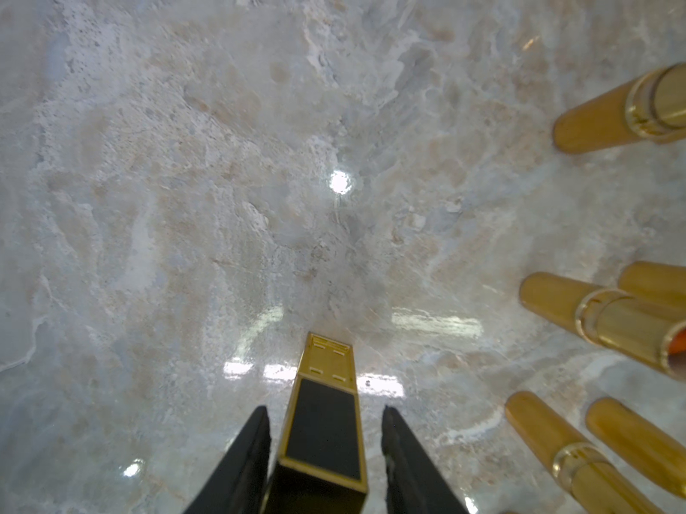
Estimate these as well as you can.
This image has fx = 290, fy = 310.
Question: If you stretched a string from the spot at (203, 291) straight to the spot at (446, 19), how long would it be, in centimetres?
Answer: 16 centimetres.

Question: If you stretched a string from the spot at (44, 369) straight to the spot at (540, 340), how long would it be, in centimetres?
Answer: 25 centimetres.

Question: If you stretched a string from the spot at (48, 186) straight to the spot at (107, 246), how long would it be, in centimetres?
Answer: 4 centimetres.

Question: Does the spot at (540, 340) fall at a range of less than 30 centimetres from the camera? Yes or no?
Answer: Yes.

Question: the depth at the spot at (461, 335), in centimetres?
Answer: 14 centimetres.

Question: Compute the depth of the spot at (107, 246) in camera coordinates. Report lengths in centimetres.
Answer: 13 centimetres.

